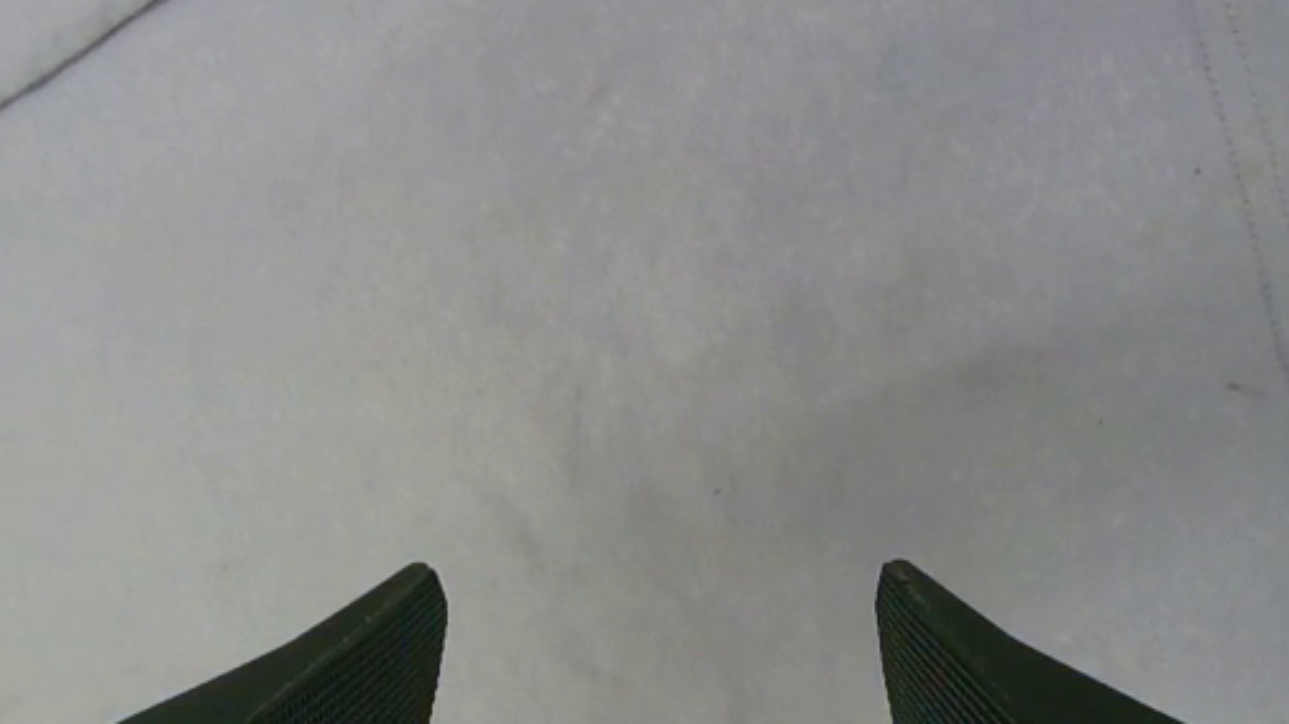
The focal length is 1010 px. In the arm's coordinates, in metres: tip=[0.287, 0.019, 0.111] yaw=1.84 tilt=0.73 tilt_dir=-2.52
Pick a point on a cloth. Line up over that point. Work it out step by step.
Cloth: pixel (650, 236)
Going straight down, the gripper lands at: (790, 456)
Offset right in the image ~ -0.033 m
Offset up in the image ~ 0.052 m
Image right, in the arm's axes = (cos(yaw), sin(yaw)) = (cos(1.84), sin(1.84)) = (-0.266, 0.964)
Image up, in the arm's axes = (-sin(yaw), cos(yaw)) = (-0.964, -0.266)
Move = offset right * image right + offset up * image up = -0.033 * (-0.266, 0.964) + 0.052 * (-0.964, -0.266) = (-0.041, -0.046) m
New position = tip + move = (0.287, 0.019) + (-0.041, -0.046) = (0.246, -0.027) m
Length of the move = sqrt((-0.041)**2 + (-0.046)**2) = 0.062 m
Lined up already (within 0.02 m)? 0.062 >= 0.02, so no
